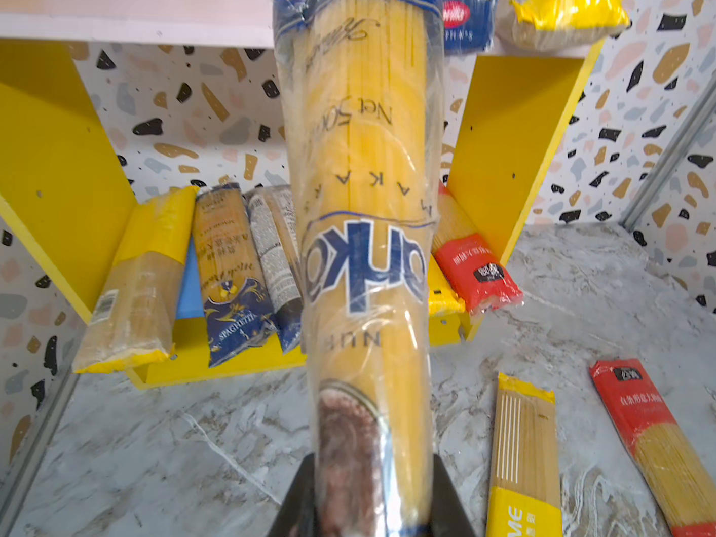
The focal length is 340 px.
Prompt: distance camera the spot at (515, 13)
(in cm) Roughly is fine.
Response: 25 cm

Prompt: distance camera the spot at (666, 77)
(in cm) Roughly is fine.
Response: 63 cm

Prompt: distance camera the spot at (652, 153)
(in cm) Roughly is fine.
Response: 75 cm

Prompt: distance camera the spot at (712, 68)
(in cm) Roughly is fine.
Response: 63 cm

